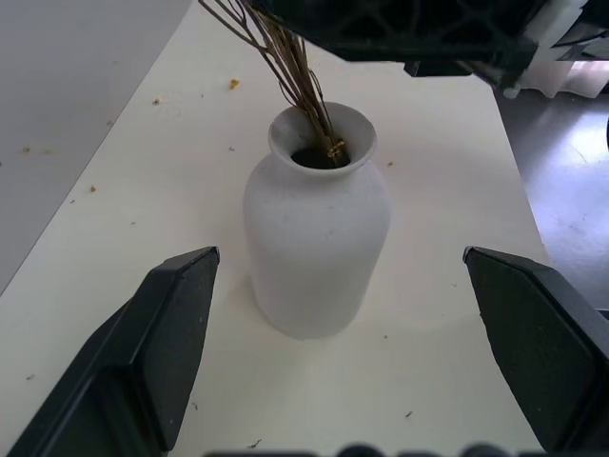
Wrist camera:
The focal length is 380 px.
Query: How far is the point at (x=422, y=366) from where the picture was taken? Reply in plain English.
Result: In this image, the depth of the point at (x=422, y=366) is roughly 238 mm.
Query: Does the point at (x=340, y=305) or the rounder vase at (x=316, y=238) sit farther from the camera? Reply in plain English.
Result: Comparing the rounder vase at (x=316, y=238) and the point at (x=340, y=305), the more distant object is the point at (x=340, y=305).
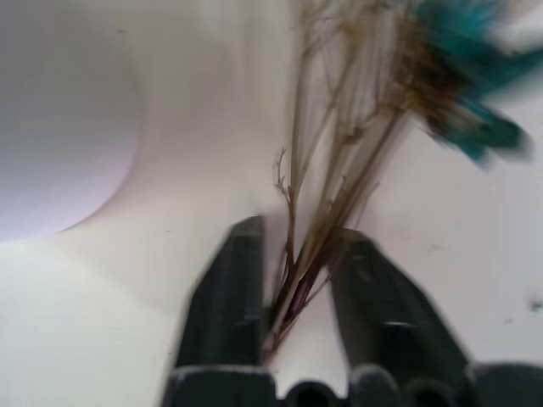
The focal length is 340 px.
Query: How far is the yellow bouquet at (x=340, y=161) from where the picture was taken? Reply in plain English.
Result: In this image, the depth of the yellow bouquet at (x=340, y=161) is roughly 99 mm.
